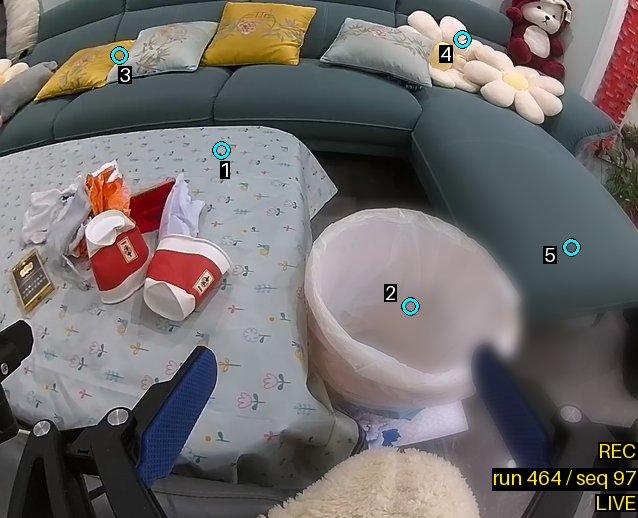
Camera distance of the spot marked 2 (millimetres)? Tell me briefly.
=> It's roughly 502 mm from the lens.
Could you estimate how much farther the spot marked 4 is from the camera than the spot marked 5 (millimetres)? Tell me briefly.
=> Estimated 647 mm.
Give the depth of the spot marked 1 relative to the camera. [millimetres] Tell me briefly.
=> That's 535 mm.
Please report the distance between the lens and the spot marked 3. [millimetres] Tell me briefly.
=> Somewhere near 977 mm.
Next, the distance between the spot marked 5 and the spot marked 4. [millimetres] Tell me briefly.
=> Looks like 1267 mm.
